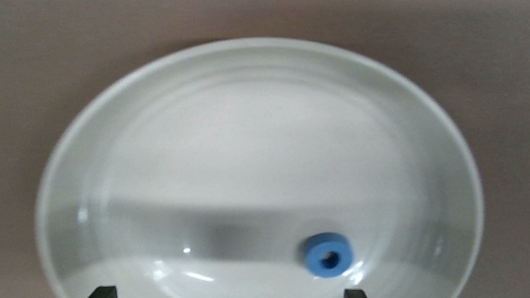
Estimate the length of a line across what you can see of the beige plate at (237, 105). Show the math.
Real span ≈ 19.1 cm
Edges: (35, 217), (483, 217)
Span in the image = 483 - 35 = 448 px
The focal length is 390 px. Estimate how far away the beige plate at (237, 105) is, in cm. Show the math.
Depth = focal length * real span / span in the image = 390 * 19.1 / 448 = 16.6 cm
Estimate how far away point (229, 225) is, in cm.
19.6
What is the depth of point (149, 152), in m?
0.175
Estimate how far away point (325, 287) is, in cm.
21.5
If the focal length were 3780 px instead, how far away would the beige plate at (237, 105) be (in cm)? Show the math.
Depth = focal length * real span / span in the image = 3780 * 19.1 / 448 = 161.2 cm
